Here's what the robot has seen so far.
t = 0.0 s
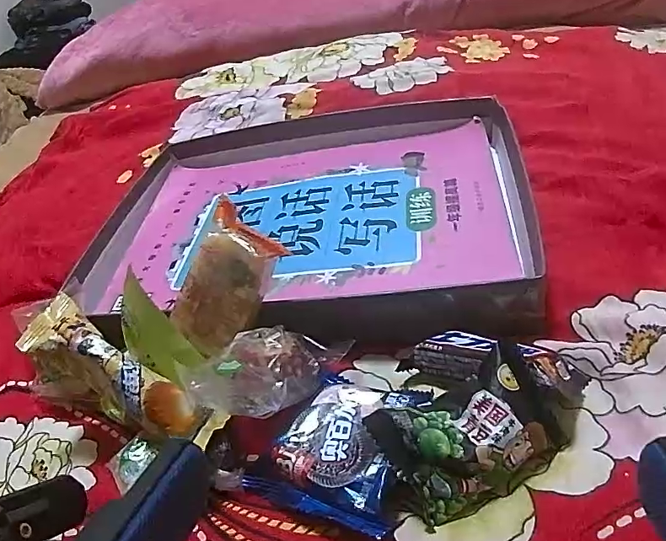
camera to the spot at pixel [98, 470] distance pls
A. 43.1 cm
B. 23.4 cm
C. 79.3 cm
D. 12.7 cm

B

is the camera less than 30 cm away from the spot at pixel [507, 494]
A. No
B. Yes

B

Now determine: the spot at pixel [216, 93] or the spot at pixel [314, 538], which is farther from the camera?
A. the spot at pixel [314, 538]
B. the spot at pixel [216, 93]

B

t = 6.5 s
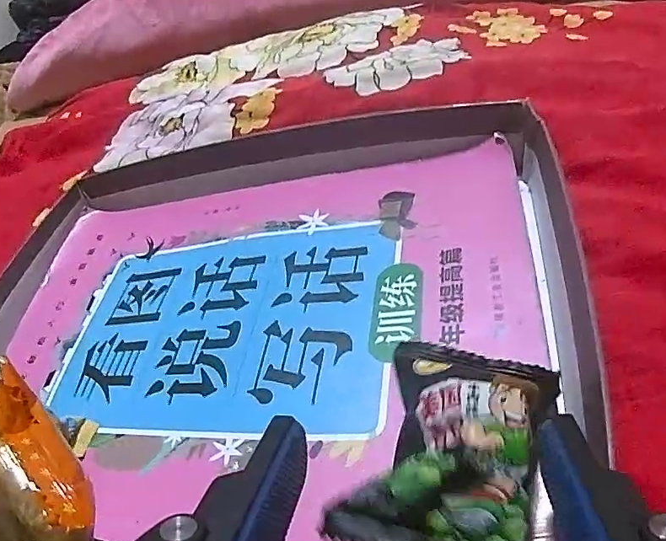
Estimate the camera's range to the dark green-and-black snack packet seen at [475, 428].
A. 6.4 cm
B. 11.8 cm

B

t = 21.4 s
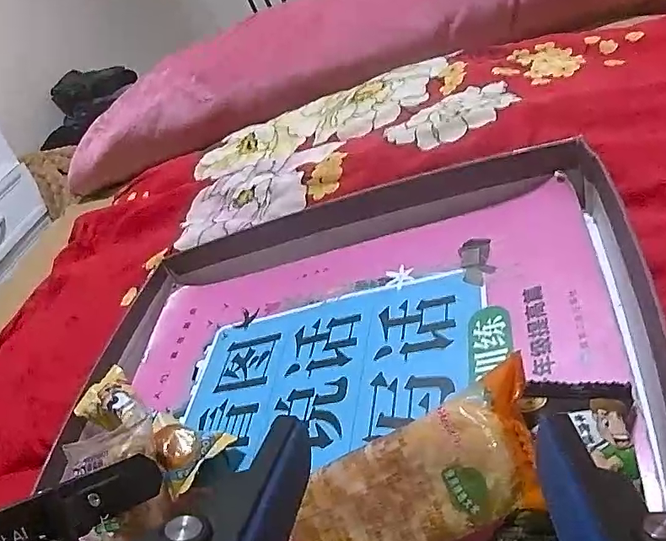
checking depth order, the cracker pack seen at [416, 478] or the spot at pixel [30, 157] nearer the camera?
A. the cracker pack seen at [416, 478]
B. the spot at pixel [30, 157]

A

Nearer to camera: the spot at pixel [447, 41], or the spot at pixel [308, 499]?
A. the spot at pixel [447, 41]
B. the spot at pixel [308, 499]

B

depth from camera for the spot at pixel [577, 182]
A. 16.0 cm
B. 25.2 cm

B

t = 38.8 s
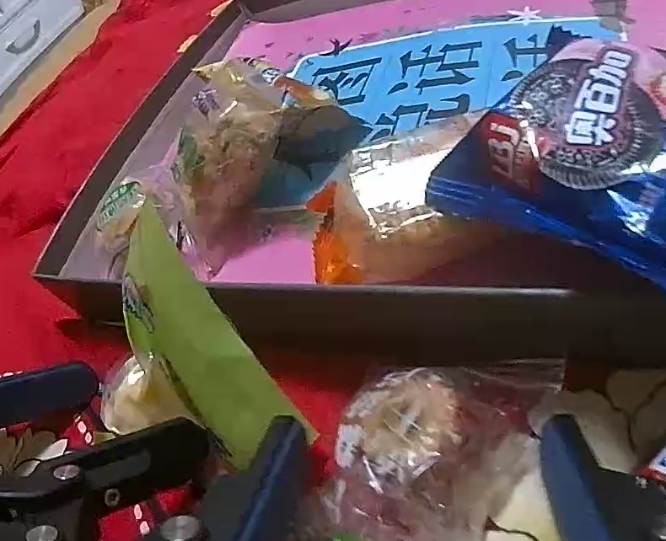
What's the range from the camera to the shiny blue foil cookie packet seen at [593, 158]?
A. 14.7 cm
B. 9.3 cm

B

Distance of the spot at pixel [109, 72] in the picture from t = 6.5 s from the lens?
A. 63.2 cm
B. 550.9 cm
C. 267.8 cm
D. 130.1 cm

A

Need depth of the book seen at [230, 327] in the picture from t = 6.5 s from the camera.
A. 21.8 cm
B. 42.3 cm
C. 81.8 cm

A

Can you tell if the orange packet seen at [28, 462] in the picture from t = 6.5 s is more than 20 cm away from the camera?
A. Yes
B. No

B

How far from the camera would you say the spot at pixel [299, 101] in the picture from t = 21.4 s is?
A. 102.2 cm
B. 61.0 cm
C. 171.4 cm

B

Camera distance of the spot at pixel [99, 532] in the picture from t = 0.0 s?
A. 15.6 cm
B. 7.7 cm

B

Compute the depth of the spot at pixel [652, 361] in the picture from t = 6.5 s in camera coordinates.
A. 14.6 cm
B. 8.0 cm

A

